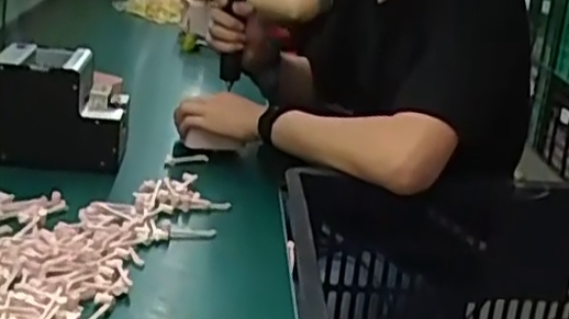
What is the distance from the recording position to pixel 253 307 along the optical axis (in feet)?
2.647

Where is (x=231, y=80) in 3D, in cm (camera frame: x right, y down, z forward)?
(-8.7, -12.9, 125.6)

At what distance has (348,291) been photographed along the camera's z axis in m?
1.021

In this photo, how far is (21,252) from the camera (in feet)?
2.656

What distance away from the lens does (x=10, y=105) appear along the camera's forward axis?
102.5 cm

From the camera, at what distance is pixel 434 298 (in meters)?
1.238

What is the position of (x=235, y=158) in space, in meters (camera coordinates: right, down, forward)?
(-0.074, -0.002, 1.166)

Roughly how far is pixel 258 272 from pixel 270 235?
0.098 meters

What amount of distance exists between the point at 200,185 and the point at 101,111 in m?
0.180

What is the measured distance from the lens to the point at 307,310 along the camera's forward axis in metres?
0.658

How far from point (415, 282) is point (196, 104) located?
0.436m

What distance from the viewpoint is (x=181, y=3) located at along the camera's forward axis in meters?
2.087

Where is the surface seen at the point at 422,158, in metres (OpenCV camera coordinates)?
(0.162, -0.001, 0.917)

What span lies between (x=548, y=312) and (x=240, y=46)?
58.8 centimetres

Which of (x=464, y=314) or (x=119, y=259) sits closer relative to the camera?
(x=119, y=259)

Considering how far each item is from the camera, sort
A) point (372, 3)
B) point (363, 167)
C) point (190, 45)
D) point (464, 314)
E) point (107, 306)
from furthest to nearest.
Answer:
point (190, 45) > point (464, 314) > point (372, 3) > point (363, 167) > point (107, 306)

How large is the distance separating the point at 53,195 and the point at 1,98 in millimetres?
174

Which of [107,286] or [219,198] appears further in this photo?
[219,198]

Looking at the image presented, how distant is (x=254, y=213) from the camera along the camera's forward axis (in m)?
1.014

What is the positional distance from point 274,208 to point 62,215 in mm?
269

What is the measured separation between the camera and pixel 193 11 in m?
2.032

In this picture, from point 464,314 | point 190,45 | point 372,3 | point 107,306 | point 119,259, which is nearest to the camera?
point 107,306

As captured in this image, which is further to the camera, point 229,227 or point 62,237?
point 229,227
